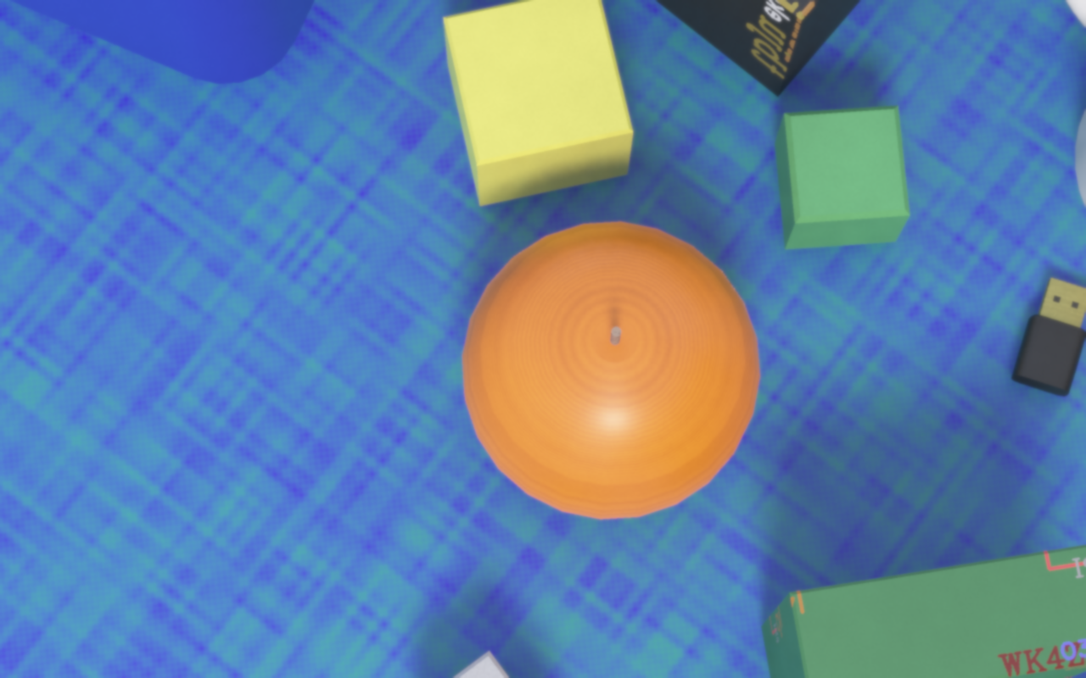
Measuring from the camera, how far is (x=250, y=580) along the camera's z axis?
0.709 metres

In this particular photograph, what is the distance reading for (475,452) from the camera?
2.351 ft

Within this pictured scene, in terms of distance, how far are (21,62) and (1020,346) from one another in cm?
29.6

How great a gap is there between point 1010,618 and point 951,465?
0.313 feet

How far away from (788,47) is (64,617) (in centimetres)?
25.2

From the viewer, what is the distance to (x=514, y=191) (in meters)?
0.724

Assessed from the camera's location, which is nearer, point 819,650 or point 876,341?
point 819,650

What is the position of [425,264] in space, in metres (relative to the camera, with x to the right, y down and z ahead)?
(-0.033, -0.021, 0.728)

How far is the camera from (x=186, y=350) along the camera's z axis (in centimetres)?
72.2

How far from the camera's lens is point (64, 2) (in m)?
0.720

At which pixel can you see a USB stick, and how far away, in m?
(1053, 340), 0.715 m

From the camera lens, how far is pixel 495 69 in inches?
27.38

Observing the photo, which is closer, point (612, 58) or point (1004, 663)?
point (1004, 663)

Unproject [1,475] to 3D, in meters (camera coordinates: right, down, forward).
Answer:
(-0.150, 0.038, 0.714)

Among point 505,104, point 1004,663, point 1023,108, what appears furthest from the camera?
point 1023,108

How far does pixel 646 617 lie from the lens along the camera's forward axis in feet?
2.319

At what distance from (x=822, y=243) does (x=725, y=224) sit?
28mm

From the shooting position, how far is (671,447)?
65.4 cm
